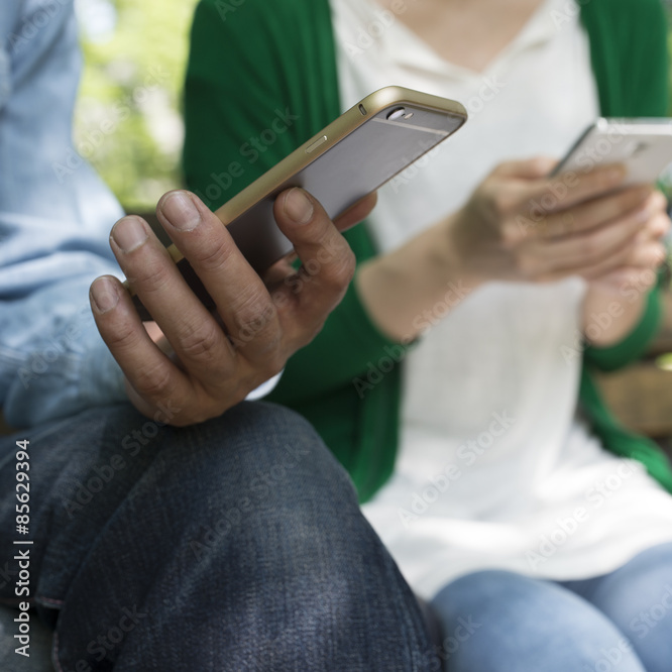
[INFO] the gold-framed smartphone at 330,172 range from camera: 45.0 centimetres.
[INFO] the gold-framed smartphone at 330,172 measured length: 13.5 centimetres.
